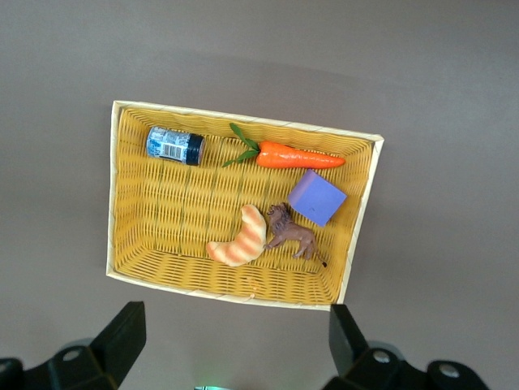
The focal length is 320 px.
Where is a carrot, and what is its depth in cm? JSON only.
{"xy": [272, 154], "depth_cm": 48.0}
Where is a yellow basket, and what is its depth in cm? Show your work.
Location: (170, 207)
Endpoints: (111, 190), (360, 225)
Size in pixels = sqrt((360 - 111)^2 + (225 - 190)^2) = 251 px
Physical size: about 38.2 cm
Distance from the camera = focal length * physical size / size in pixels = 320 * 38.2 / 251 = 48.7 cm
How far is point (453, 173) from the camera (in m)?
0.52
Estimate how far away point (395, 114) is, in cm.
50.3
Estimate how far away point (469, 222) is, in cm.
54.3
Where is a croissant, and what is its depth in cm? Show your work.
Location: (235, 253)
Endpoints: (221, 262), (263, 218)
Size in pixels = sqrt((263 - 221)^2 + (262 - 218)^2) = 61 px
Physical size: about 10.3 cm
Distance from the camera = focal length * physical size / size in pixels = 320 * 10.3 / 61 = 54.0 cm
